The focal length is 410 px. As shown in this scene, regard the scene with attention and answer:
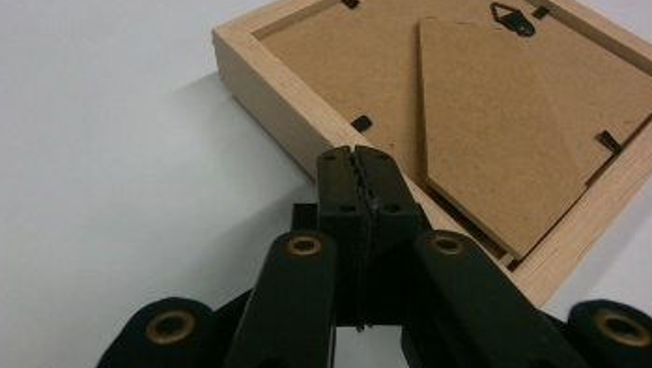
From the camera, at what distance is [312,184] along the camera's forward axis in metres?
0.137

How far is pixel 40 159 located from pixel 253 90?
7.8 cm

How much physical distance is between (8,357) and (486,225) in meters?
0.124

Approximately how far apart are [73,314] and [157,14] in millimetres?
130

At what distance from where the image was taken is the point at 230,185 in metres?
0.134

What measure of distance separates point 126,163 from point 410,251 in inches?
4.13

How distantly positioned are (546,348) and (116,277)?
10.9 cm

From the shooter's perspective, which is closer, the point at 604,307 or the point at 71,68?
the point at 604,307

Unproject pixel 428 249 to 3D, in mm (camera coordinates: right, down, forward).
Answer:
(17, 11, 70)

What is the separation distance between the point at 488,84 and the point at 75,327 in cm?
13.6

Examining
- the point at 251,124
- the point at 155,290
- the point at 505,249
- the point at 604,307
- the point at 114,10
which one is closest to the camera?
the point at 604,307

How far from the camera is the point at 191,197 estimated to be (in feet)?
0.430

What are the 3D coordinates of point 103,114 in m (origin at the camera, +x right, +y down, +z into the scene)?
(-0.081, -0.025, 0.145)

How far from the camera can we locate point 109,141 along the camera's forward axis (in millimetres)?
139

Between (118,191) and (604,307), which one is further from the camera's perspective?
(118,191)

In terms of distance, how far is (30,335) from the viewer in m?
0.106

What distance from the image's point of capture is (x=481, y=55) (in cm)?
13.3

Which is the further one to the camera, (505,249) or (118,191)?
(118,191)

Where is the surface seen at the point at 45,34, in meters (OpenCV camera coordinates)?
(-0.118, -0.063, 0.164)

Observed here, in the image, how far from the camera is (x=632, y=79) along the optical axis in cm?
13.4

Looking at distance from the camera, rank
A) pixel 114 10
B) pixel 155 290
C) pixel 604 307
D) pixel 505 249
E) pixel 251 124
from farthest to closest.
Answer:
pixel 114 10 > pixel 251 124 > pixel 155 290 > pixel 505 249 > pixel 604 307

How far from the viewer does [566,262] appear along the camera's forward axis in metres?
0.093

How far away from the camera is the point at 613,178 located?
0.343ft
